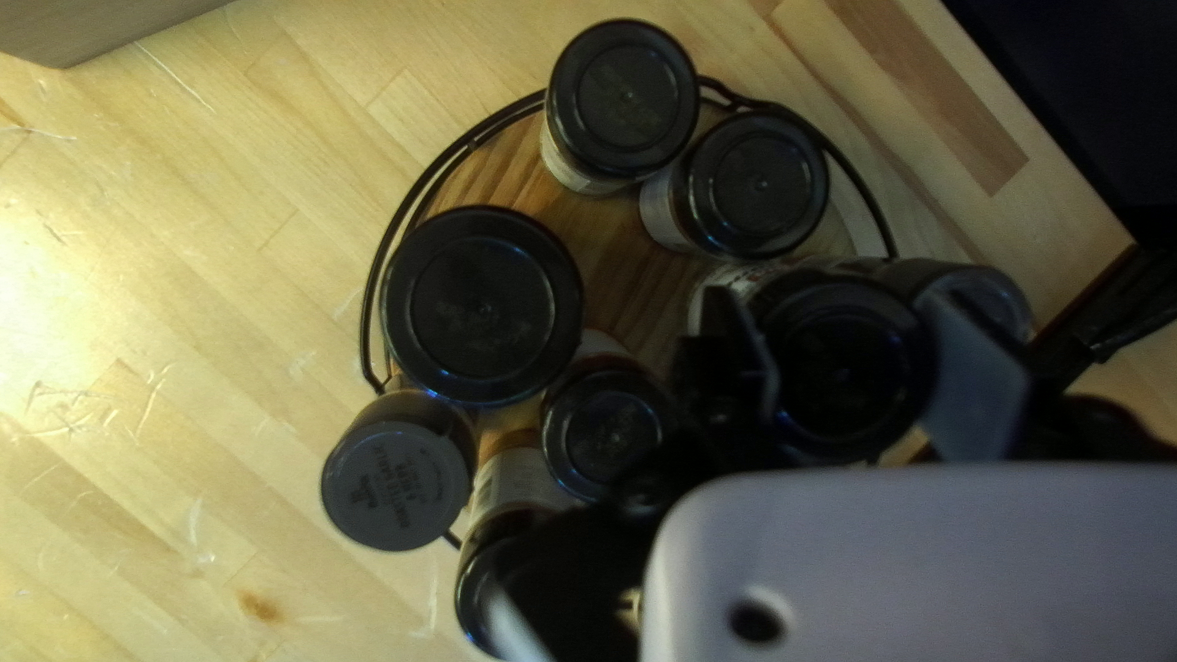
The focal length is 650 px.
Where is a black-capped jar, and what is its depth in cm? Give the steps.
Pixel: (733, 203)
Edge pixels: (695, 142), (783, 253)
Size in the image = √((783 − 695)² + (253 − 142)²) = 142 px
Real size ≈ 4.2 cm
Distance = focal length × real size ÷ size in the image = 650 × 4.2 ÷ 142 = 19.2 cm
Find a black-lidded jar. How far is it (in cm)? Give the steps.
Pixel: (623, 88)
Edge pixels: (545, 98), (696, 118)
Size in the image = √((696 − 545)² + (118 − 98)²) = 152 px
Real size ≈ 4.3 cm
Distance = focal length × real size ÷ size in the image = 650 × 4.3 ÷ 152 = 18.4 cm
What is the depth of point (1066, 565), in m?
0.07
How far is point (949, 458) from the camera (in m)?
0.14
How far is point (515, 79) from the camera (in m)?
0.31
